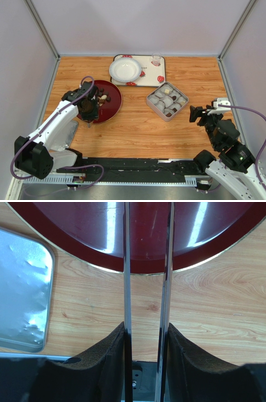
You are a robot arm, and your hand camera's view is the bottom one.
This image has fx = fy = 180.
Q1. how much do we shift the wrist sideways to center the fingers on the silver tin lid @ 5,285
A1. I need to move sideways to line up with the silver tin lid @ 5,285, and the move is 18.9 cm left.

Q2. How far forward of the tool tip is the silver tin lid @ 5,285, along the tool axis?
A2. The approach-axis offset between the TCP and the silver tin lid @ 5,285 is 8.7 cm.

